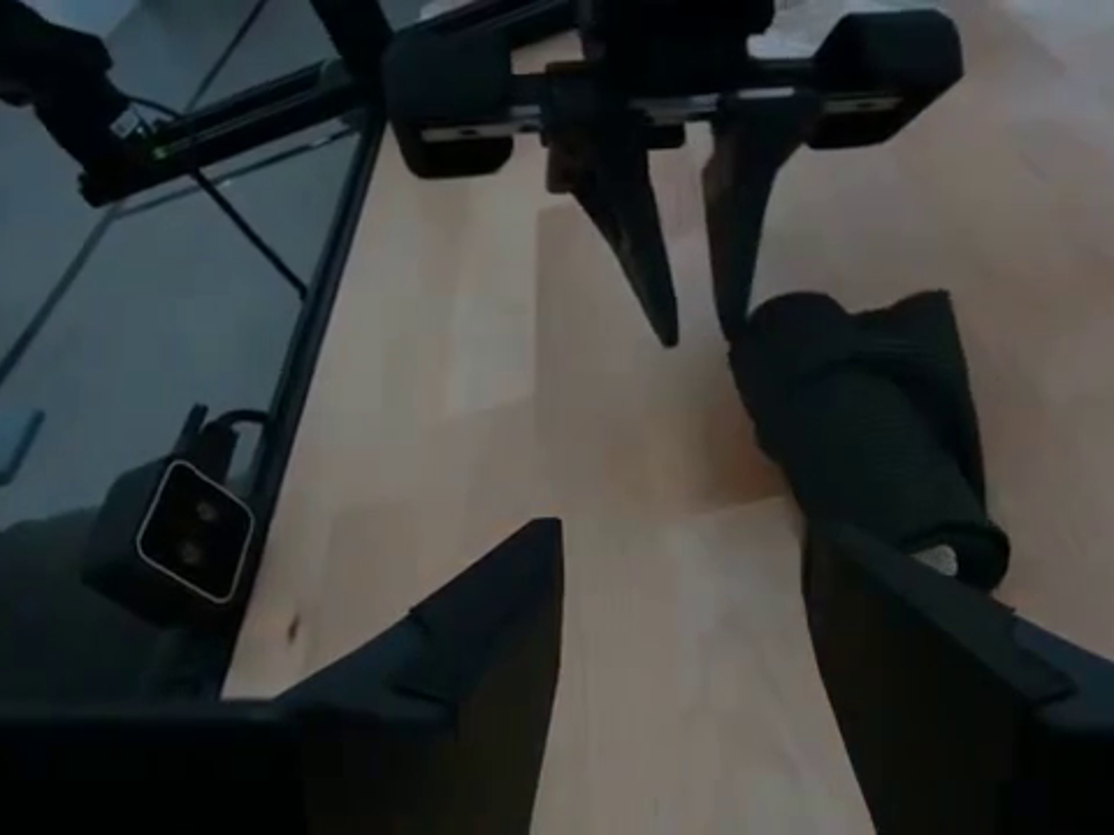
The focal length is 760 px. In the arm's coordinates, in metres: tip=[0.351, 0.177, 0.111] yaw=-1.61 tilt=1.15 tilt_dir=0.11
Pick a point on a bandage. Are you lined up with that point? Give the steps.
Bandage: pixel (871, 430)
Where the gripper would land if it went straight down: (798, 791)
Gap right in the picture ≈ 0.039 m
Gap up in the picture ≈ 0.077 m
Picture right, in the arm's axes = (cos(yaw), sin(yaw)) = (cos(-1.61), sin(-1.61)) = (-0.039, -0.999)
Picture up, in the arm's axes = (-sin(yaw), cos(yaw)) = (0.999, -0.039)
Move = gap right × picture right + gap up × picture up = 0.039 × (-0.039, -0.999) + 0.077 × (0.999, -0.039) = (0.075, -0.042) m
Target = tip + move = (0.351, 0.177) + (0.075, -0.042) = (0.426, 0.135) m
Distance to move = √(0.075² + (-0.042)²) = 0.086 m
Lined up (within 0.02 m)? 0.086 ≥ 0.02, so no
